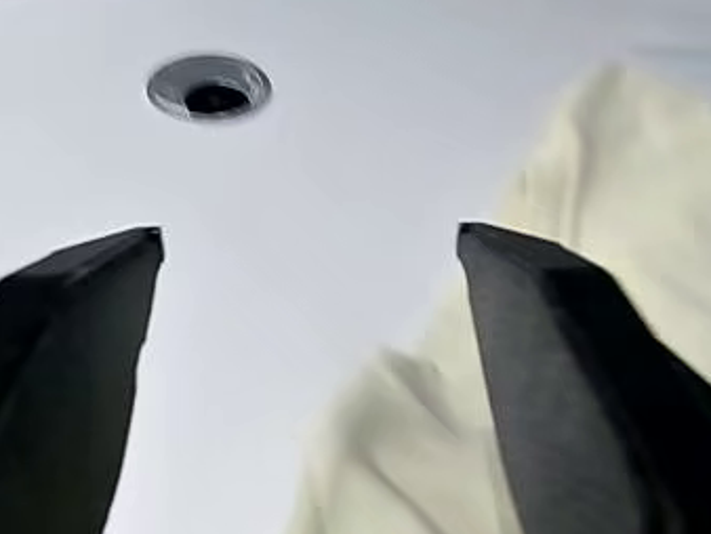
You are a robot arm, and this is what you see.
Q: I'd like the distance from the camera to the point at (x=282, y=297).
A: about 9.4 inches
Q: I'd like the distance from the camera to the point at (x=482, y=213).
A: about 10.9 inches
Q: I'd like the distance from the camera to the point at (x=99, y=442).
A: about 3.2 inches
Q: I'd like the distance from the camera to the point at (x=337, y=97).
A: about 13.0 inches
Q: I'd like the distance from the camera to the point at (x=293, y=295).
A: about 9.4 inches
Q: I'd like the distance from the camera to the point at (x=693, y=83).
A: about 14.5 inches
